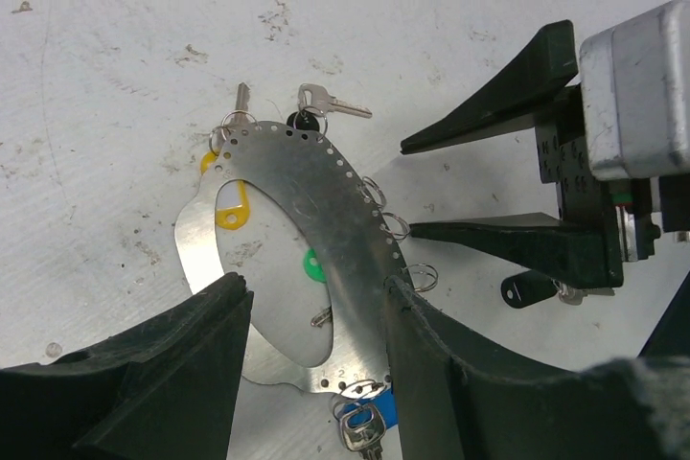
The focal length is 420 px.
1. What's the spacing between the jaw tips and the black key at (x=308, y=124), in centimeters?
15.1
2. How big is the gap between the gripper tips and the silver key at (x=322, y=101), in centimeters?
17.1
